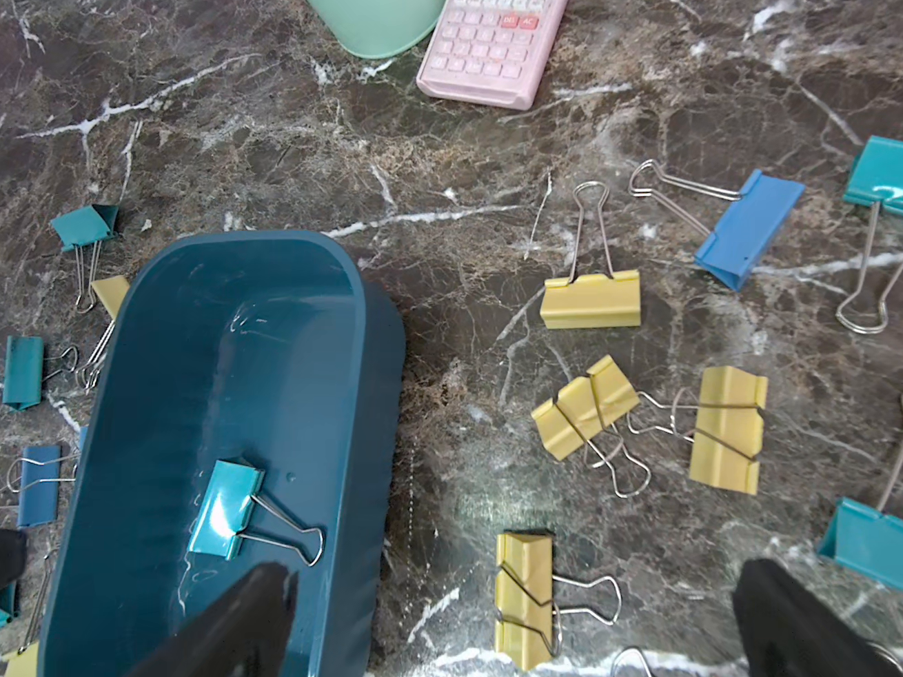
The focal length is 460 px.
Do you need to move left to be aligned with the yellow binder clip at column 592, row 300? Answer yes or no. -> no
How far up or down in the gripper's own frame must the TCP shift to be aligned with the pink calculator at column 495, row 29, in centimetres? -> up: 11.3
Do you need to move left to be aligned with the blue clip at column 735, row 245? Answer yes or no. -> no
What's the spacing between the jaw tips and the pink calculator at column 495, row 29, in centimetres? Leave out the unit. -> 29.8
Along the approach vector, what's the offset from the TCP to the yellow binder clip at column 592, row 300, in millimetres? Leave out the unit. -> 157
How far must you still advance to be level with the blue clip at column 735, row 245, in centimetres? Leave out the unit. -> 15.6
